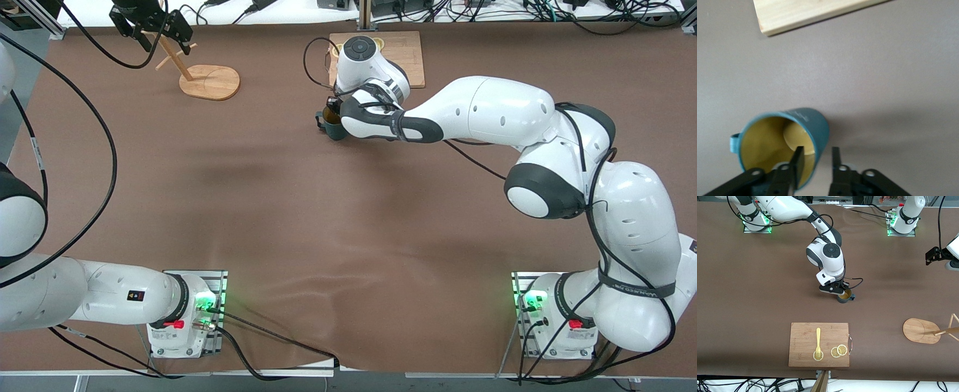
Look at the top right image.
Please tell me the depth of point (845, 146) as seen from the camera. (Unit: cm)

24.3 cm

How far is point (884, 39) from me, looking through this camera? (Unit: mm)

232 mm

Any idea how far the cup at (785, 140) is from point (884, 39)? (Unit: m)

0.214 m

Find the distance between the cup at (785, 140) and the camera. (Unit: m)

0.245 m

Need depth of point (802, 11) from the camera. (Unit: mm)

235 mm

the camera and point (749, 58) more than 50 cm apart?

No

